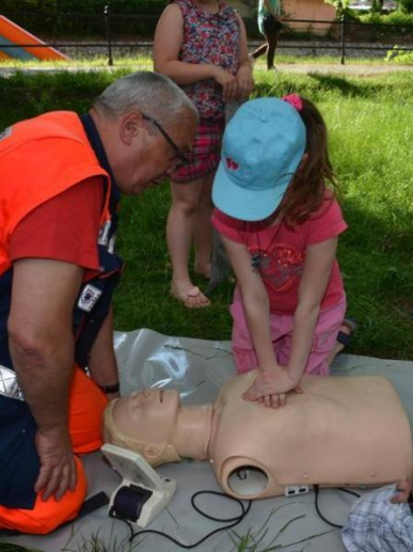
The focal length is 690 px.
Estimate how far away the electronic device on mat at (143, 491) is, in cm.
200.4
